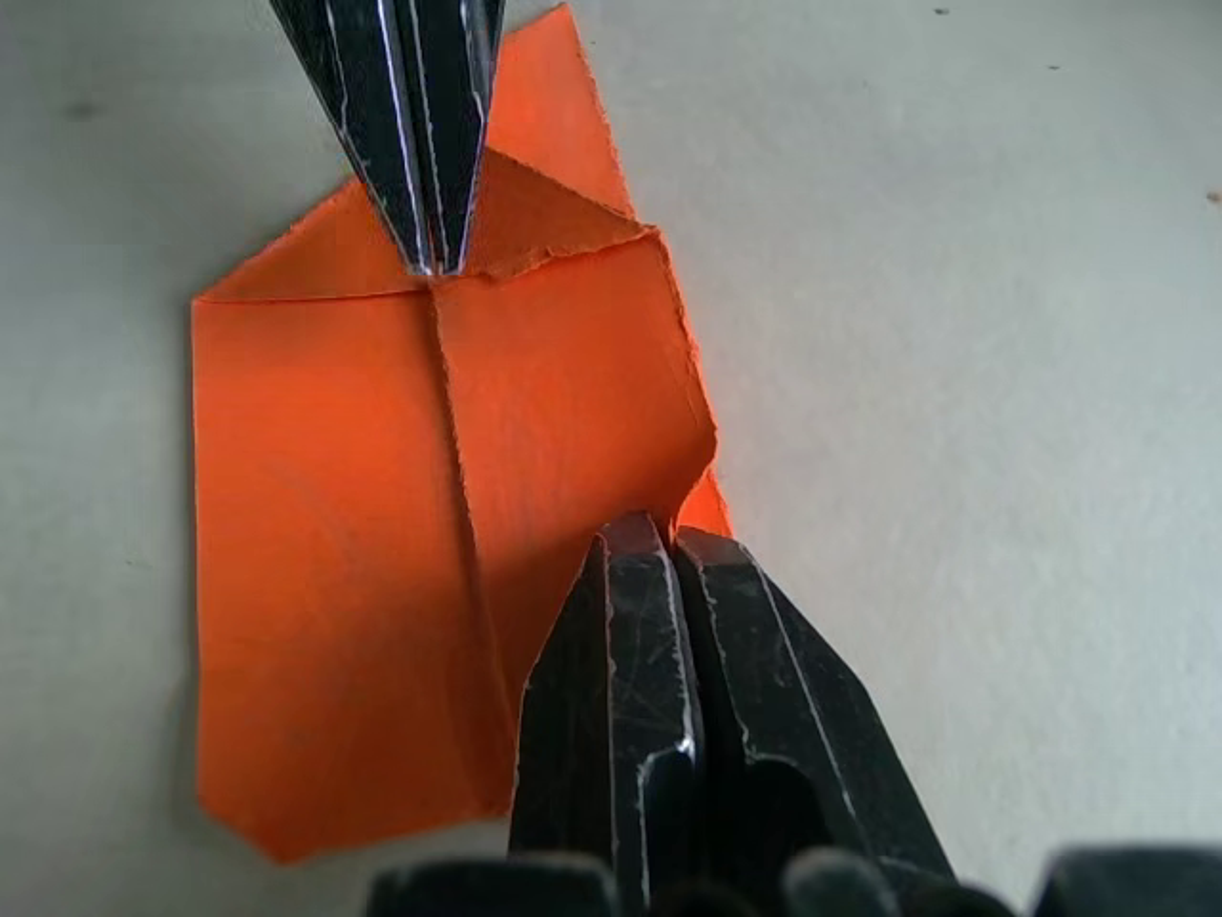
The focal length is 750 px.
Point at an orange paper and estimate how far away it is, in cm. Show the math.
Location: (417, 447)
Opposite edges: (197, 483), (697, 375)
Apparent size = sqrt((697 - 197)^2 + (483 - 375)^2) = 512 px
Real size ≈ 7.5 cm
Depth = focal length * real size / apparent size = 750 * 7.5 / 512 = 11.0 cm
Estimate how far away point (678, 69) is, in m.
0.15
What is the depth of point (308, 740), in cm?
9.0
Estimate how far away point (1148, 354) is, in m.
0.14
